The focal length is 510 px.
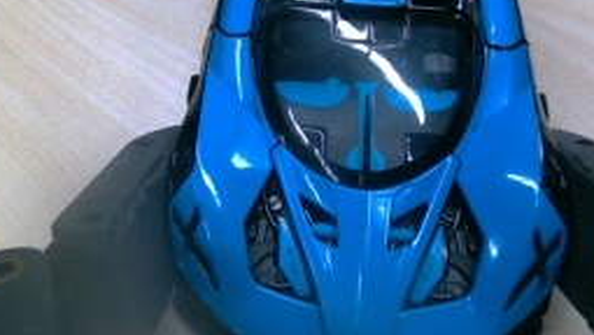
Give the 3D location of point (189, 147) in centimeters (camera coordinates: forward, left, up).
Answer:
(7.8, 1.6, 0.3)

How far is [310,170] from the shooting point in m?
0.08

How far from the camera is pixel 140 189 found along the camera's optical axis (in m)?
0.07

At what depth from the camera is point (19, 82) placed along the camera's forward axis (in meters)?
0.12

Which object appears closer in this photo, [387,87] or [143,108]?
[387,87]

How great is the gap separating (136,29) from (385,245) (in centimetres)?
9.4

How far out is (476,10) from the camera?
0.270 ft

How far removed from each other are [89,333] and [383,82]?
0.06m

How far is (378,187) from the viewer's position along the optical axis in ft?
0.24

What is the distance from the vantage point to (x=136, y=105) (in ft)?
0.40

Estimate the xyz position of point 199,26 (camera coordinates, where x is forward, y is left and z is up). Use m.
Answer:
(0.131, 0.025, 0.037)

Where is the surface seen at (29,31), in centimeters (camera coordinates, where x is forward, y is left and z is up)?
(13.2, 7.0, 3.6)

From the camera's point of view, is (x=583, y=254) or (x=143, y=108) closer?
(x=583, y=254)

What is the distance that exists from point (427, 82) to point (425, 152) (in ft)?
0.04

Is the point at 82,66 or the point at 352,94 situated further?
the point at 82,66

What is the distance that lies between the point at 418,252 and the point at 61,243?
0.05 metres

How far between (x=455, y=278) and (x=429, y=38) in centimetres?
3.7

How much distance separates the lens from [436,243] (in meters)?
0.07

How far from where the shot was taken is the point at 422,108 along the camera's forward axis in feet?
0.26

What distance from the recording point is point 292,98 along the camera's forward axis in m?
0.08

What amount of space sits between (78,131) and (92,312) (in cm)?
6.4
